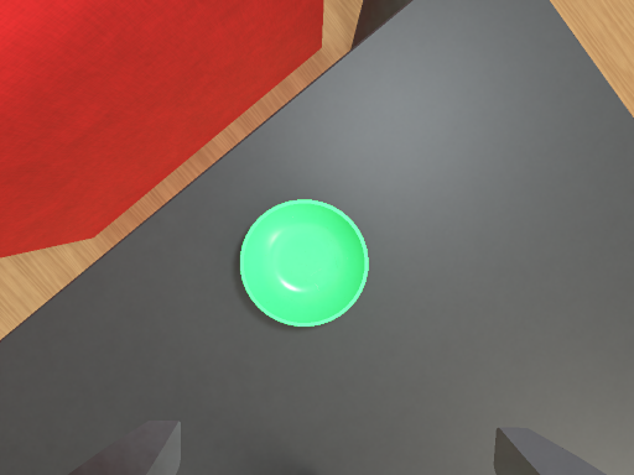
the bowl at 303,262 / the point at 568,233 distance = 23.3 centimeters.
nearest pick (the point at 632,151, the point at 43,161) = The point at 632,151.
line length the point at 347,322 to the point at 43,161 = 56.3 centimeters.
the bowl at 303,262 depth (from camera) = 39.6 centimeters.
distance camera to the point at 347,322 = 40.6 centimeters.
viewer distance to the point at 325,154 = 39.0 centimeters.
Euclidean the point at 325,154–the point at 614,205 = 25.5 centimeters.
